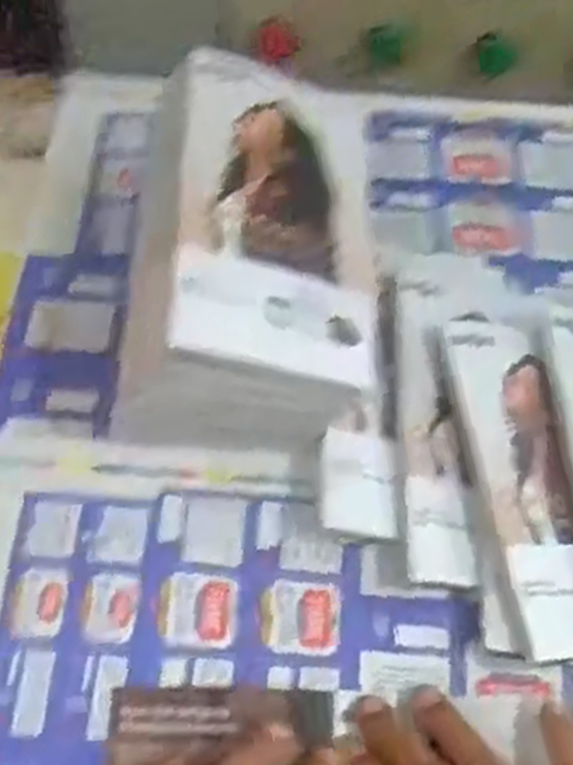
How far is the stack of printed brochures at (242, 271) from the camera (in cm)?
53.3
